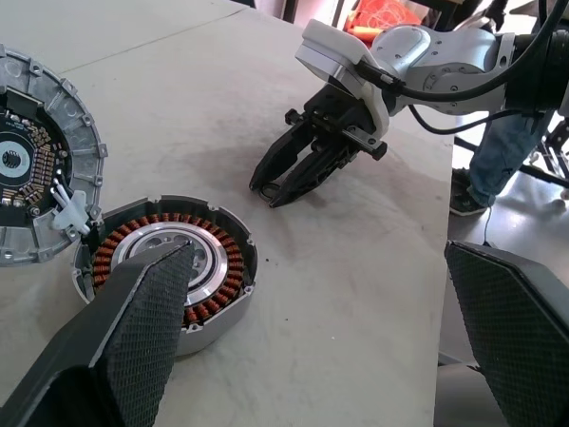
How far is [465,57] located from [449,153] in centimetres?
14.9

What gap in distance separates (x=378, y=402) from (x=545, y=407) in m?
0.136

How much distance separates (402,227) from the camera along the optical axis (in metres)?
0.292

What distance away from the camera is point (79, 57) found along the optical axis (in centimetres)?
37.5

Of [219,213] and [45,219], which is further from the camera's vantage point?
[219,213]

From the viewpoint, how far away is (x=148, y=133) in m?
0.311

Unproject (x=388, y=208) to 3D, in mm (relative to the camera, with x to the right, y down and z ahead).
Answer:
(85, -4, 306)

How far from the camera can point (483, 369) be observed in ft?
0.270

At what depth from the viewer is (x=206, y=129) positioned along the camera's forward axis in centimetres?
33.4

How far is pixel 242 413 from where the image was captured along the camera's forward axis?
0.168 m

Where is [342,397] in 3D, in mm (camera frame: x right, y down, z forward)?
(29, 90, 183)

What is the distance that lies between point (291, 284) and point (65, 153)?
0.139 metres

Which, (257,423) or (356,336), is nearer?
(257,423)

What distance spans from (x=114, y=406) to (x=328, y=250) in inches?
8.00

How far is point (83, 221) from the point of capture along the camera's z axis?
18.5 centimetres

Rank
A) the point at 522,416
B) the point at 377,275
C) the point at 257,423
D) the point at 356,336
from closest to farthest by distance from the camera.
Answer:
the point at 522,416 → the point at 257,423 → the point at 356,336 → the point at 377,275

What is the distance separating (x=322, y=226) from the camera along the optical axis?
0.895ft

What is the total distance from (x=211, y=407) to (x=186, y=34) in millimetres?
458

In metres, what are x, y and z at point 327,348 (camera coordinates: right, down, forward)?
(0.023, 0.073, 0.201)

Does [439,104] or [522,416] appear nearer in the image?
[522,416]

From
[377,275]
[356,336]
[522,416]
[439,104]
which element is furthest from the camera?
[439,104]

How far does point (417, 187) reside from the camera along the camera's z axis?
0.339 metres

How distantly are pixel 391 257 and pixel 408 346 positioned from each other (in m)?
0.069
